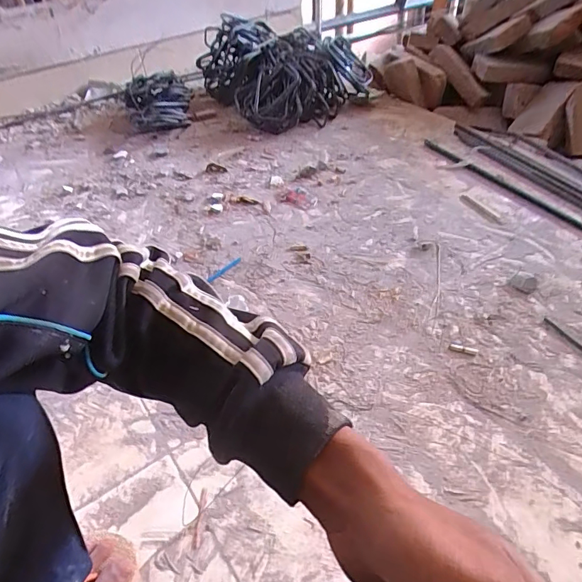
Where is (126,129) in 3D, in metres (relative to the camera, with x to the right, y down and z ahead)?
(-0.406, -0.397, 1.095)

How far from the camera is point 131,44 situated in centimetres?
115.0

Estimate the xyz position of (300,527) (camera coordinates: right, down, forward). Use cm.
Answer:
(1.1, 26.1, 49.1)

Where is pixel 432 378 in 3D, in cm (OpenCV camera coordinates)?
(19.6, 12.2, 61.8)

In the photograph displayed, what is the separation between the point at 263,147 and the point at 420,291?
0.557 metres

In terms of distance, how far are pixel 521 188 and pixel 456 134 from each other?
0.278m

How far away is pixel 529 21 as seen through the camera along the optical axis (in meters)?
1.041

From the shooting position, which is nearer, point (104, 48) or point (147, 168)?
point (147, 168)

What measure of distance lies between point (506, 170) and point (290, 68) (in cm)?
52.7

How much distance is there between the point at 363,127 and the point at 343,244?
1.541 feet

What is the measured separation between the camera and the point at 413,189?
3.140 ft

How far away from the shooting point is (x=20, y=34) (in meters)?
1.071

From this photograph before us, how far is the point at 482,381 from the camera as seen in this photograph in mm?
608

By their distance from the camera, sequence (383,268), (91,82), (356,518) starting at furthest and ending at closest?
1. (91,82)
2. (383,268)
3. (356,518)

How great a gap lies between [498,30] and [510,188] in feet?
1.718

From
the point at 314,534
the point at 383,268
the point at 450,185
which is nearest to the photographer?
the point at 314,534

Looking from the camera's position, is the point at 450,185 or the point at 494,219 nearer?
the point at 494,219

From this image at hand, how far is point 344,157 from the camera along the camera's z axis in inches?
40.70

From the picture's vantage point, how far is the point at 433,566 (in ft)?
0.569

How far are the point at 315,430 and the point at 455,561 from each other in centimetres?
8.3

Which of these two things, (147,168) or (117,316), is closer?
(117,316)

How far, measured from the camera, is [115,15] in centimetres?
112.6

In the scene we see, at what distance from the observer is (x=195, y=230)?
0.872 metres
